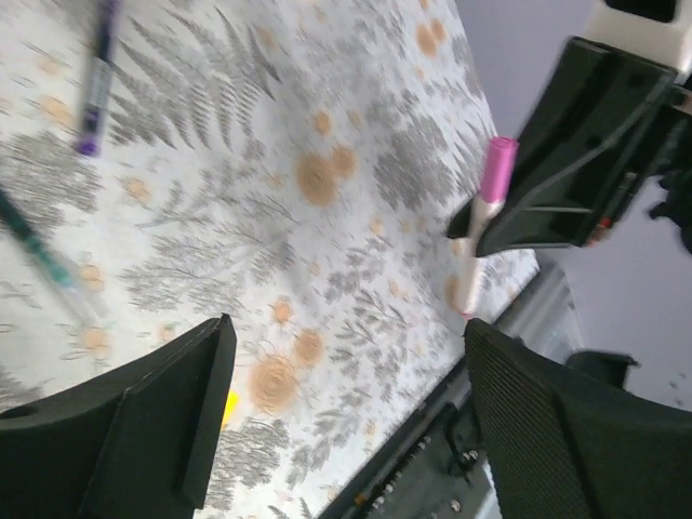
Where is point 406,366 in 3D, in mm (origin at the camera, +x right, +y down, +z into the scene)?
(58, 103, 447)

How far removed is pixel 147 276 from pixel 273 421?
13.6 cm

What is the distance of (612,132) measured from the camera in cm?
22.5

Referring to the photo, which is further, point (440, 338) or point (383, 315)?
point (440, 338)

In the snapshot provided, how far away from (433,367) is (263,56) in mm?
332

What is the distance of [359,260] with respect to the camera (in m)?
0.423

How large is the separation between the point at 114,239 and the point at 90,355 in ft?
0.222

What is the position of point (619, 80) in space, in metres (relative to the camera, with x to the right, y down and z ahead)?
(0.135, -0.089, 0.227)

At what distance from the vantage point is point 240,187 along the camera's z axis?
345 millimetres

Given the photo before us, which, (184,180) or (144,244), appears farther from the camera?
(184,180)

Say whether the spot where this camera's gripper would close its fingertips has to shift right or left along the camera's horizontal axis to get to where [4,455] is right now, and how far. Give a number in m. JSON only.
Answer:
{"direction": "left", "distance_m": 0.038}

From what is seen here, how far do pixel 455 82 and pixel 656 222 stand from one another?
13.93 inches

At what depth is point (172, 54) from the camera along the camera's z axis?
0.322 meters

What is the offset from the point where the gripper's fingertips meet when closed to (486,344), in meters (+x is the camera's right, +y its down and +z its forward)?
(0.035, 0.001, -0.031)

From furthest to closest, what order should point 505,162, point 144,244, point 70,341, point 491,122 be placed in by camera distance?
point 491,122
point 144,244
point 70,341
point 505,162

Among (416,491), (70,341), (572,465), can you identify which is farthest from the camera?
(416,491)

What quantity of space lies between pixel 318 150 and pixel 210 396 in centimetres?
31.5

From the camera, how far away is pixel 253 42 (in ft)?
1.226

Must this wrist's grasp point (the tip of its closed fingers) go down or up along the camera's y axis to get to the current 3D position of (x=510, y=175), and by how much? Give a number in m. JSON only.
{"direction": "up", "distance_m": 0.064}

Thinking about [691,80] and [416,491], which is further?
[416,491]

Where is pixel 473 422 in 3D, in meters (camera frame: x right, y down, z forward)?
(0.137, 0.175, 0.494)

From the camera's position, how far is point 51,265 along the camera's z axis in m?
0.249

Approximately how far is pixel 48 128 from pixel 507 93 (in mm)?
604

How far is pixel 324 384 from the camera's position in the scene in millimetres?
373

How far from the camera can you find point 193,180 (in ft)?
1.048

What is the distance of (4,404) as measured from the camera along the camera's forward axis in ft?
0.752

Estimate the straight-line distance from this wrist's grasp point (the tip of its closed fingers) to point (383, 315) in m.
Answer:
0.289
